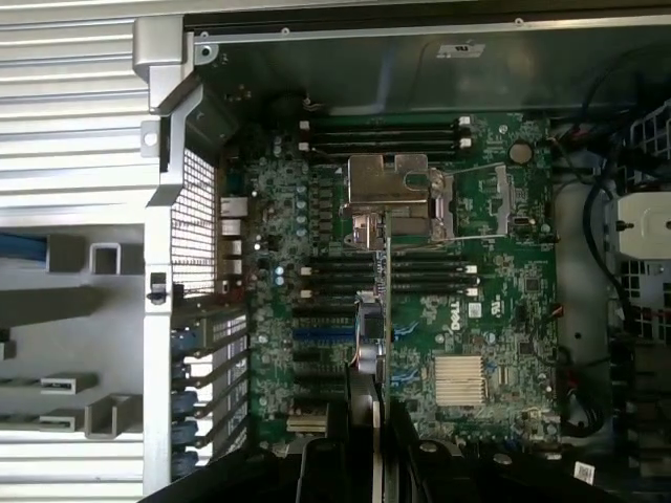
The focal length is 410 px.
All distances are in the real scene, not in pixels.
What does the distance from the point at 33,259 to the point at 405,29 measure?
1.221 ft

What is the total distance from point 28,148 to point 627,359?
59.4 centimetres

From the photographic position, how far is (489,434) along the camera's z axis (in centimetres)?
37.5

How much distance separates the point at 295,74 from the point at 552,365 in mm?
335

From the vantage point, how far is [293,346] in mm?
389

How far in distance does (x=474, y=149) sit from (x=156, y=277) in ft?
0.98

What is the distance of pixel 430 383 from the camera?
38.0cm

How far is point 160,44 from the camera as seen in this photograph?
252 mm

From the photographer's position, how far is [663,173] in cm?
32.6

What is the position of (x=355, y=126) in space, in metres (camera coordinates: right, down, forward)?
(0.020, -0.124, 0.391)

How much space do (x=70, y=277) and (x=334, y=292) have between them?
272 millimetres

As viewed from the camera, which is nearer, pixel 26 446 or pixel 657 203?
pixel 657 203

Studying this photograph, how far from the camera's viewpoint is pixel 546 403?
373 mm

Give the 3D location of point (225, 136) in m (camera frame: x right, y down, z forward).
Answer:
(-0.090, -0.099, 0.340)

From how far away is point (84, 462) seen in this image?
16.29 inches

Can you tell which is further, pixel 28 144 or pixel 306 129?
pixel 28 144

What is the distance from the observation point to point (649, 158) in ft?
1.11

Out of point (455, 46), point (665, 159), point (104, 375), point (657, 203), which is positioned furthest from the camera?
point (104, 375)

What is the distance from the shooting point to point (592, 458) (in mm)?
361

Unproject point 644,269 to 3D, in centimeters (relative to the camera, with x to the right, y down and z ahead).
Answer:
(26.1, 1.1, 34.4)

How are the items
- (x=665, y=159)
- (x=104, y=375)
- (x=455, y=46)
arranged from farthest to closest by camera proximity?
(x=104, y=375) → (x=665, y=159) → (x=455, y=46)

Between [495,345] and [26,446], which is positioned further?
[26,446]

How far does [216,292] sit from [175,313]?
0.280ft
